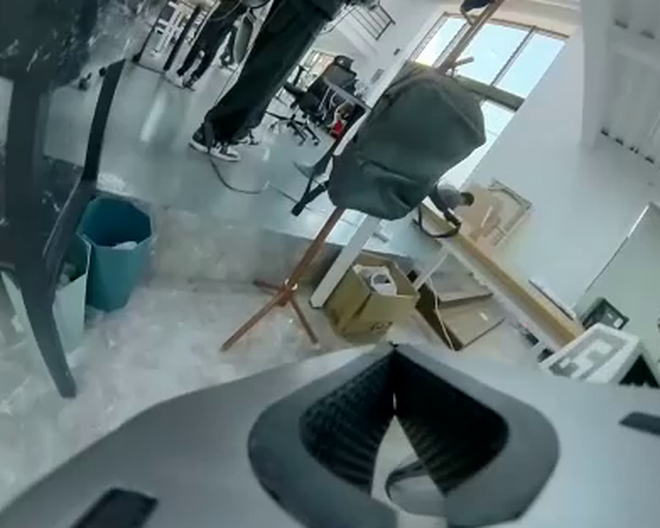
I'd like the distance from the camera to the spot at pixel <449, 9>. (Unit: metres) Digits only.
3.706

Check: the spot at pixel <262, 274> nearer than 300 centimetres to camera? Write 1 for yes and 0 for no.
1

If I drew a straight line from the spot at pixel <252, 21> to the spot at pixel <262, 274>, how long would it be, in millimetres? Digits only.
2383

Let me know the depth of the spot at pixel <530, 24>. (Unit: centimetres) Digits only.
256.9

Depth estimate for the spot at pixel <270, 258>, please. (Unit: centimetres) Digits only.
120.4

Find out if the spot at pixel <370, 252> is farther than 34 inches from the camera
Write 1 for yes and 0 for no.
1

